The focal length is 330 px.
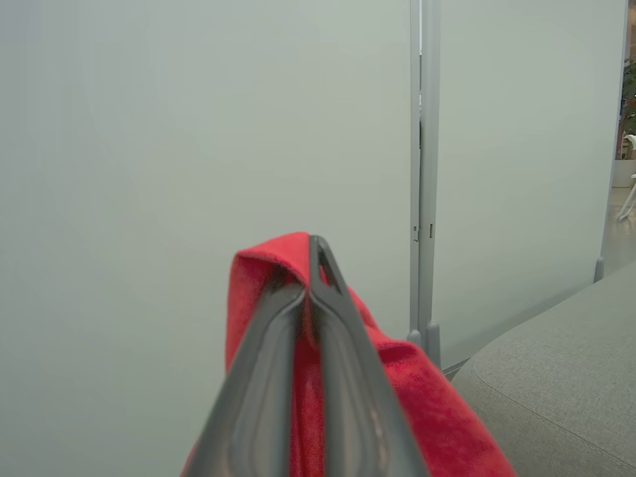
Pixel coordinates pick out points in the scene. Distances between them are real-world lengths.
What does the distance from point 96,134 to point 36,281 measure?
220 millimetres

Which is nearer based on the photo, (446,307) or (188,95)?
(188,95)

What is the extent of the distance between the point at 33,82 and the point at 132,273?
28.6 centimetres

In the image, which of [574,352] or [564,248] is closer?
[574,352]

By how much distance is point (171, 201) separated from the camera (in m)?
0.485

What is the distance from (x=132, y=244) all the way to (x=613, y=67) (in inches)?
60.07

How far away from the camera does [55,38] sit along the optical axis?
0.366m

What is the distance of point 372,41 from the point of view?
0.614 meters

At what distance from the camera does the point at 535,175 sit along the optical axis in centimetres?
96.0

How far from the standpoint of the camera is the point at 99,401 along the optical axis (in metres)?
0.485

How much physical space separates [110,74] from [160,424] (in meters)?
0.563

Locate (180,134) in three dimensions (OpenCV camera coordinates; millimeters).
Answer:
(-208, -159, 471)

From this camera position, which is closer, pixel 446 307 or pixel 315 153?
pixel 315 153

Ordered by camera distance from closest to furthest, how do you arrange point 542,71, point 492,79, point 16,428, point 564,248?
point 16,428 → point 492,79 → point 542,71 → point 564,248

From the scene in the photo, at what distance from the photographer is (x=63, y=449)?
1.538 feet

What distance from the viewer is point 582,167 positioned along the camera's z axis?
3.572 ft

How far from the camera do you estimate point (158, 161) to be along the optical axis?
46.4 cm

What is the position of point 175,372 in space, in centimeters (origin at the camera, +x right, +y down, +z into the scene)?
(-24.3, 23.0, 54.0)

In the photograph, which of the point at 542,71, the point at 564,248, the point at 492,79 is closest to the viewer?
the point at 492,79

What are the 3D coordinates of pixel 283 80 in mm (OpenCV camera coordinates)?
(-58, -270, 538)

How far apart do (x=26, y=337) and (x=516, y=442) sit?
687mm

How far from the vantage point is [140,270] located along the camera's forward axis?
1.579 ft

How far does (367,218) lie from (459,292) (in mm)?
390
